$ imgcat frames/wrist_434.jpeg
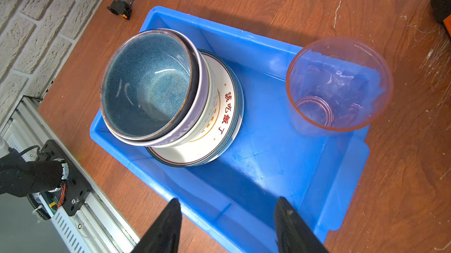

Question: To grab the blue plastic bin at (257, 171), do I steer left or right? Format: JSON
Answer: {"value": "right"}

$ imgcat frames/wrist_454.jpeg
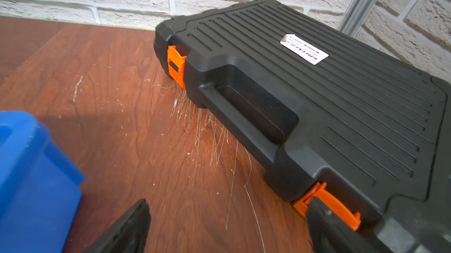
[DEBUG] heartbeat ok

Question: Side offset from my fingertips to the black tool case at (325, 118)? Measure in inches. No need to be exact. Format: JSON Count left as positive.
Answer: {"left_in": -4}

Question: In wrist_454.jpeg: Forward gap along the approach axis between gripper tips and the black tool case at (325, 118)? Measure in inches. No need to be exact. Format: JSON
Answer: {"value_in": 3}

